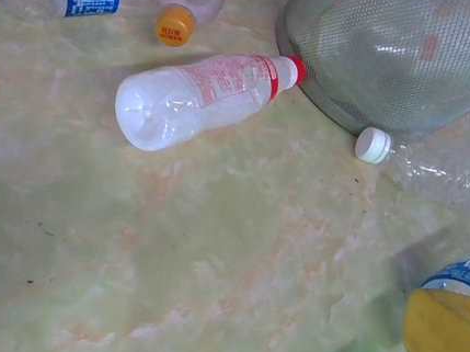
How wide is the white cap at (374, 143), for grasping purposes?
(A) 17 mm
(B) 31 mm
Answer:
B
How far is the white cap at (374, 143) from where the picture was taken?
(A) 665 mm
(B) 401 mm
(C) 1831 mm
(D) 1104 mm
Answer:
B
